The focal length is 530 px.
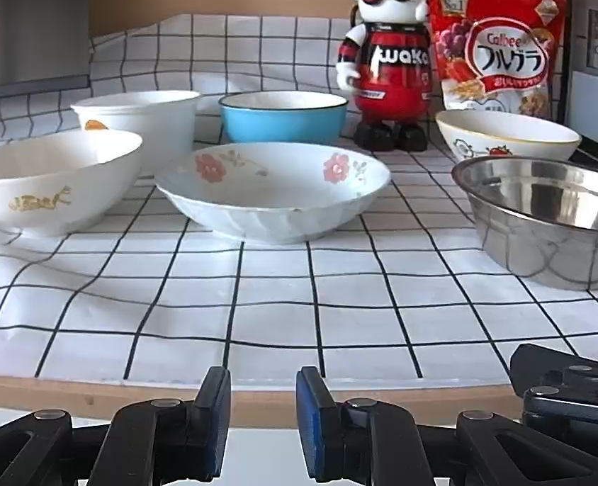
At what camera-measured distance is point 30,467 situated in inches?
2.70

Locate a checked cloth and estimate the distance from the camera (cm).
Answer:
[88, 308], 28.5 cm

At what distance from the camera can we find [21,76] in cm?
58.8

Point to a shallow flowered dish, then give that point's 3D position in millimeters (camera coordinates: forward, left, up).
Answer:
(273,190), at (488, 24, 48)

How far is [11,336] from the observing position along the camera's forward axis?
260 mm

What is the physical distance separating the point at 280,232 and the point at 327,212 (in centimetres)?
3.6

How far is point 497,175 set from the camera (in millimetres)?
392

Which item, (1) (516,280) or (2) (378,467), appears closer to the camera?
(2) (378,467)

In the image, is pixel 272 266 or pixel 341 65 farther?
pixel 341 65

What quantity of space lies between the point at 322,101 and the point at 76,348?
44.0 cm

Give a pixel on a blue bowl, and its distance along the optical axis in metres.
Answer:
[283, 116], 0.508 metres

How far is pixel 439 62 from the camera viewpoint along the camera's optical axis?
604mm

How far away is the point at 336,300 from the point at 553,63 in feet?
1.81

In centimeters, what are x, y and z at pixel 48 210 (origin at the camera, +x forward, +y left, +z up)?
(36.4, 18.5, 2.4)

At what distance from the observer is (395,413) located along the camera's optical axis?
97 mm

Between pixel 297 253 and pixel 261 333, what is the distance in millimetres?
101

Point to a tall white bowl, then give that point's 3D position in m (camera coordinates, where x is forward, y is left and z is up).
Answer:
(138,120), at (0.502, 0.158, 0.123)

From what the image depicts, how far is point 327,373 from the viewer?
252mm

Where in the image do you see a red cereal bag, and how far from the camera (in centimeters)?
(496, 38), 60.3 centimeters

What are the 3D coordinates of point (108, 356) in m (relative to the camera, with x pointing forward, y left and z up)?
(0.254, 0.096, -0.058)

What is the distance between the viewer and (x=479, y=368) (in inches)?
10.07

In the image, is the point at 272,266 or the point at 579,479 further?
the point at 272,266

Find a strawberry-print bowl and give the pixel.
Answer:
(506, 137)
